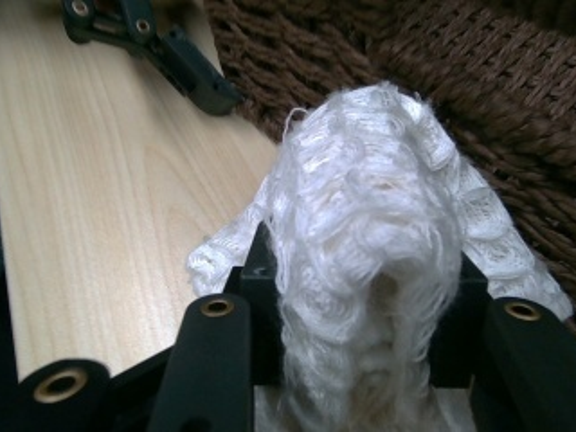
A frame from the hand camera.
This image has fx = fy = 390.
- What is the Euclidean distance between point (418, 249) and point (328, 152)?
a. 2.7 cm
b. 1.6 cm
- a. 2.7 cm
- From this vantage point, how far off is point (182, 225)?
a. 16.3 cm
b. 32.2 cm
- a. 16.3 cm
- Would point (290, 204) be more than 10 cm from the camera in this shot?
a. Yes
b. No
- b. No
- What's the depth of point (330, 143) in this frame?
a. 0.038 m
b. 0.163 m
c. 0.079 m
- c. 0.079 m
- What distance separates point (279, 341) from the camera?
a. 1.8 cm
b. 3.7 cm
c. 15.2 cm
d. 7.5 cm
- d. 7.5 cm
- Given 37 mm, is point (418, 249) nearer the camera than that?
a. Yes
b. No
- b. No
